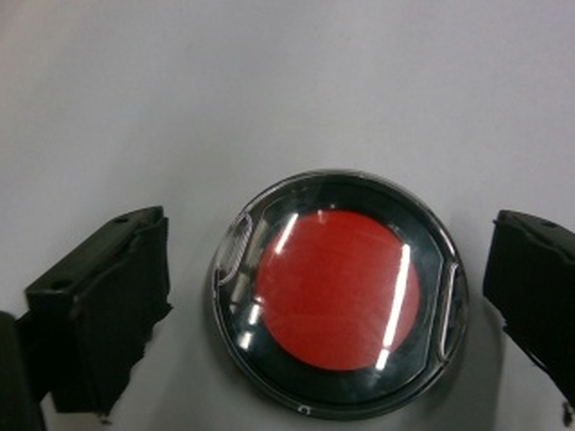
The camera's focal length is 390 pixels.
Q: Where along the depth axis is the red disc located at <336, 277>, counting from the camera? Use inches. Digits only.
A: 3.8
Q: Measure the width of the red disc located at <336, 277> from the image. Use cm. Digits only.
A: 3.9
